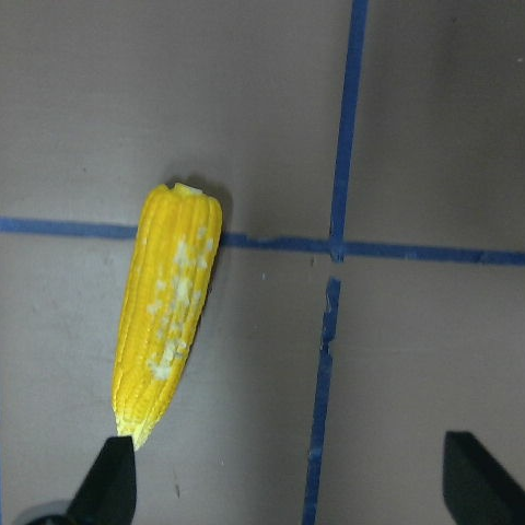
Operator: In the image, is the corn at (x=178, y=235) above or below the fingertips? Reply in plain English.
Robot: The corn at (x=178, y=235) appears above the fingertips in the image.
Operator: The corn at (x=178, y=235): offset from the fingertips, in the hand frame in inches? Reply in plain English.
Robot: Relative to the jaws and in their own frame, the corn at (x=178, y=235) is 2.1 inches left, 2.3 inches up and 5.8 inches forward.
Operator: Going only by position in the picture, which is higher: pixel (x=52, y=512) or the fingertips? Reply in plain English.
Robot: The fingertips are higher in the picture.
